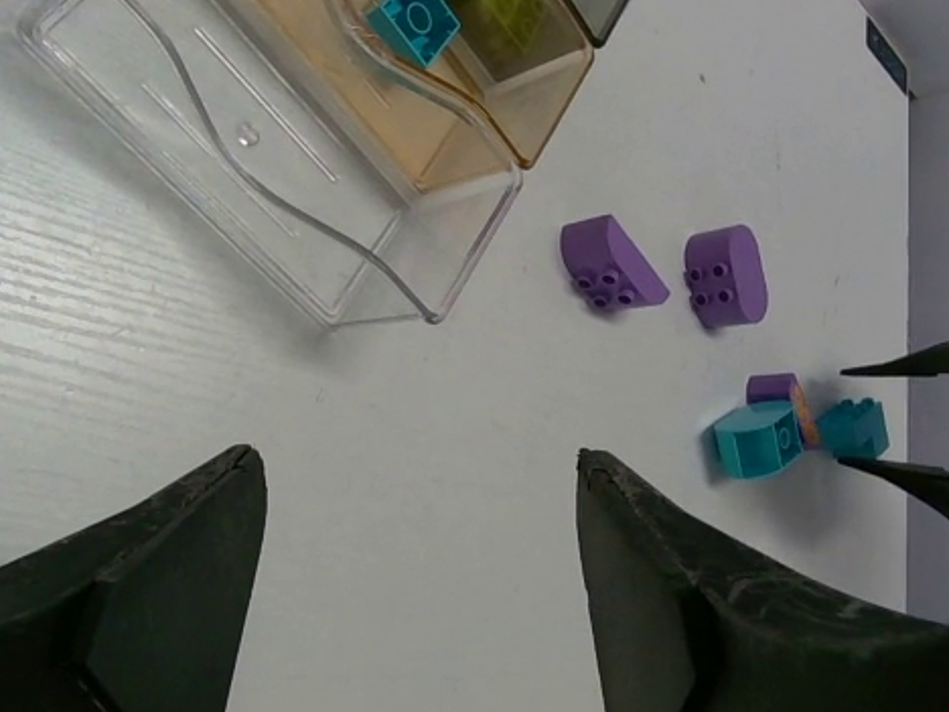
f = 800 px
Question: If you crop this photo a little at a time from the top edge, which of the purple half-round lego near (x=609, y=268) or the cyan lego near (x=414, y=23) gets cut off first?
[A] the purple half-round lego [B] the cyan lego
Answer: B

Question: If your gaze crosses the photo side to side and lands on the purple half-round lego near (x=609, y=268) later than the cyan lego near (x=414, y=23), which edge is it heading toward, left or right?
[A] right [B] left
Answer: A

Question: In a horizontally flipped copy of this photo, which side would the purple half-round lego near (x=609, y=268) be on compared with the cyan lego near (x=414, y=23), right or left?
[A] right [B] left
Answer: B

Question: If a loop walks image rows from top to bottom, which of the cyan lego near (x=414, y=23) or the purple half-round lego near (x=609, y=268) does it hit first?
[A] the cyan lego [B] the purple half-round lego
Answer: A

